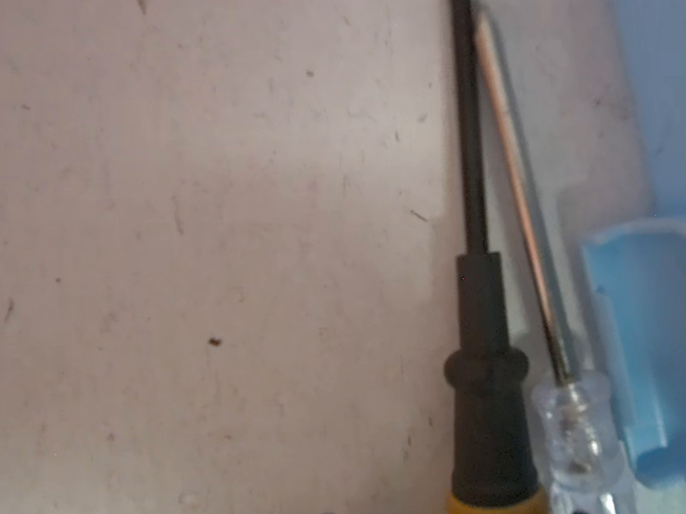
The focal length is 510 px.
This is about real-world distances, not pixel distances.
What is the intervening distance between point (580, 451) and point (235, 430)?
0.07 meters

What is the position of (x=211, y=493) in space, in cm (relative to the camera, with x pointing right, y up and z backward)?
(-2.5, -4.4, -10.9)

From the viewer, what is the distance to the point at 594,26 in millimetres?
96

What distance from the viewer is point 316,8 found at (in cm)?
10.1

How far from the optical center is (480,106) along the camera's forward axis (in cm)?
9.9

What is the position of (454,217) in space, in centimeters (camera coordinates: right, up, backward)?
(2.3, 0.7, -10.1)

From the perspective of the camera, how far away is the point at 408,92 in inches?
3.96

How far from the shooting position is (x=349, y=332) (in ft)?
0.34

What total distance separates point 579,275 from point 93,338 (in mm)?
96

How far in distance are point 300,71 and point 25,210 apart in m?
0.06

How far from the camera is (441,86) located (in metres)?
0.10

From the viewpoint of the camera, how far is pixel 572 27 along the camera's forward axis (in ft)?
0.32

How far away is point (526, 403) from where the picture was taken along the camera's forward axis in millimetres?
102

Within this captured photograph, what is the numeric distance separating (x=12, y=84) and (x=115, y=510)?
77 mm

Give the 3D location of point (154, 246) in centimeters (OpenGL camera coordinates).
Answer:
(-3.4, 0.2, -10.7)

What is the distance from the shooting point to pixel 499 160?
3.93 inches

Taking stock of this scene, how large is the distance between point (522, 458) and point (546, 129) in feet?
0.20

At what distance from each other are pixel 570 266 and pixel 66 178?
98mm
